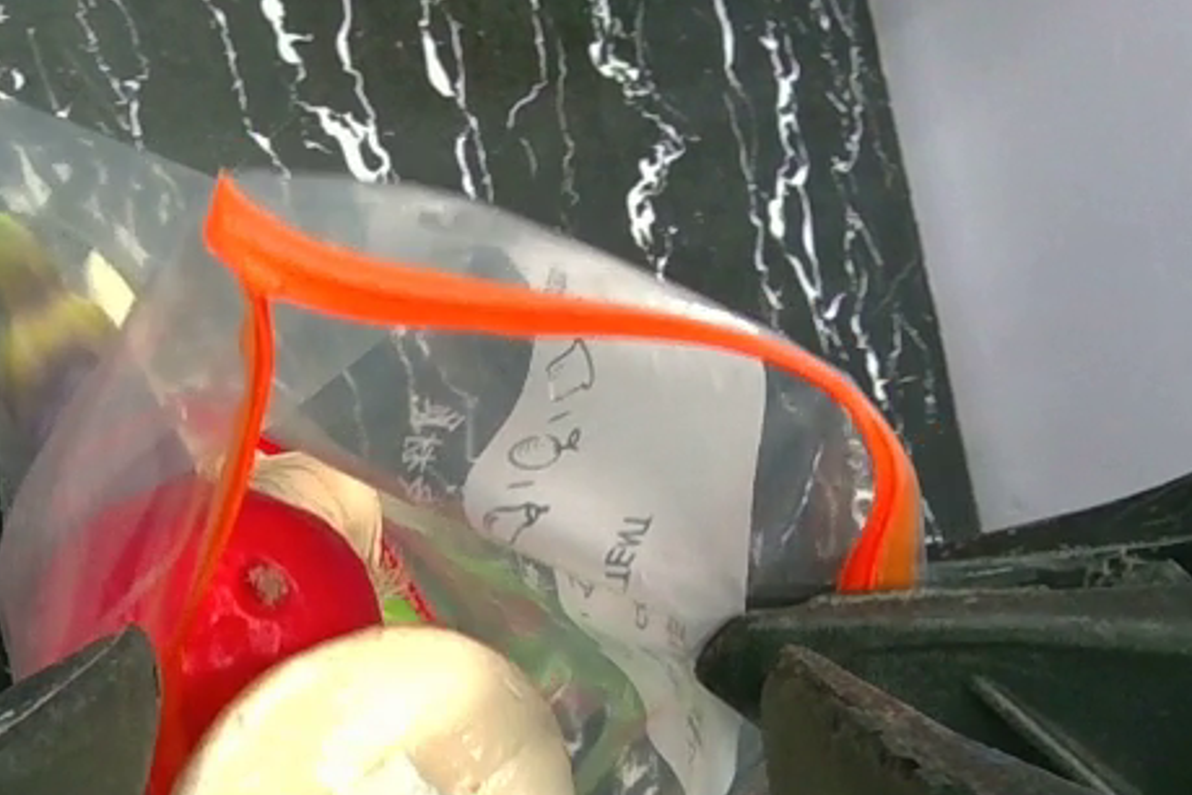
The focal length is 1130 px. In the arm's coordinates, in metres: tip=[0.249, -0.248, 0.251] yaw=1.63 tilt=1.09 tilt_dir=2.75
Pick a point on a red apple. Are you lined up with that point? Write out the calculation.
Red apple: pixel (273, 598)
Going straight down, the gripper lands at: (342, 659)
Gap right in the picture ≈ 0.003 m
Gap up in the picture ≈ 0.009 m
Picture right, in the arm's axes = (cos(yaw), sin(yaw)) = (cos(1.63), sin(1.63)) = (-0.059, 0.998)
Picture up, in the arm's axes = (-sin(yaw), cos(yaw)) = (-0.998, -0.059)
Move = gap right · picture right + gap up · picture up = 0.003 · (-0.059, 0.998) + 0.009 · (-0.998, -0.059) = (-0.009, 0.002) m
Target = tip + move = (0.249, -0.248) + (-0.009, 0.002) = (0.240, -0.246) m
Distance to move = √((-0.009)² + 0.002²) = 0.009 m
Lined up (within 0.02 m)? 0.009 < 0.02, so yes
